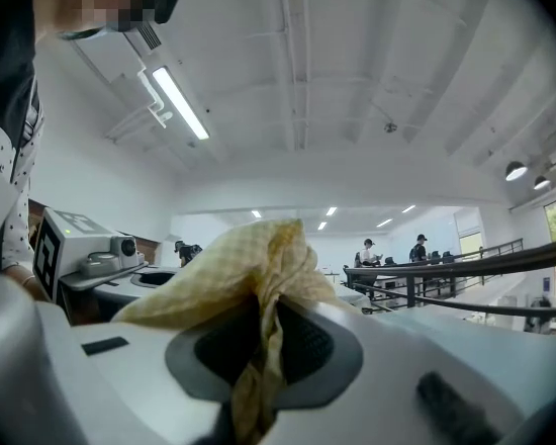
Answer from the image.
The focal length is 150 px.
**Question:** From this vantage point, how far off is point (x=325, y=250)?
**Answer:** ~6.76 meters

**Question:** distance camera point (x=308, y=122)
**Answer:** ~2.84 meters

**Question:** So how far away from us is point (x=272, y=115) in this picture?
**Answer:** ~2.59 meters

